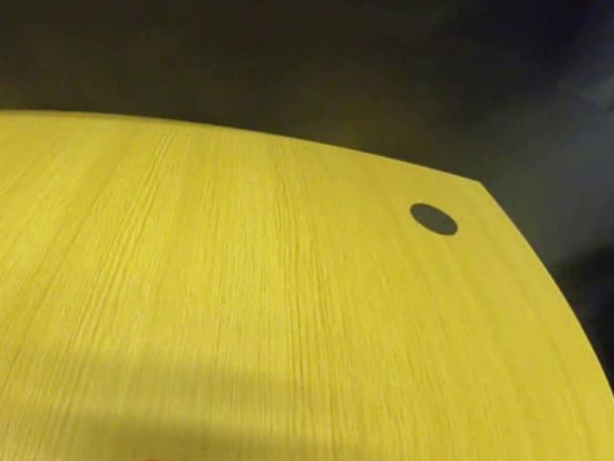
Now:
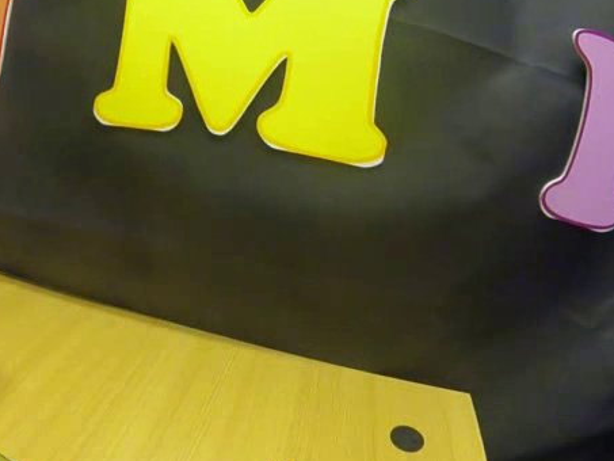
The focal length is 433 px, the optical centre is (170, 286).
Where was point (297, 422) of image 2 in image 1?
[282, 200]
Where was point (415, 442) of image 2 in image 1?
[446, 224]
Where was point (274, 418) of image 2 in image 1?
[248, 199]
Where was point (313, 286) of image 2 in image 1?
[267, 28]
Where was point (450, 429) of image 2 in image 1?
[479, 214]
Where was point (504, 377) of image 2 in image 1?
[519, 161]
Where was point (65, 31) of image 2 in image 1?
out of view
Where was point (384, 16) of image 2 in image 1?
out of view
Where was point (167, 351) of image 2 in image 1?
[80, 142]
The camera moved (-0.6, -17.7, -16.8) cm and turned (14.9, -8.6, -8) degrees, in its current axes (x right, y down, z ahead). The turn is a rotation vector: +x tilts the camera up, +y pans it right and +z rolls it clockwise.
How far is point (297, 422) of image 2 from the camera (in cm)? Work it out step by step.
In image 1: (282, 200)
Lens distortion: too large to triangulate
Estimated depth ≈ 53.7 cm
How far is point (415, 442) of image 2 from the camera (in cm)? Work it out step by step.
In image 1: (446, 224)
Lens distortion: too large to triangulate
Estimated depth ≈ 50.0 cm
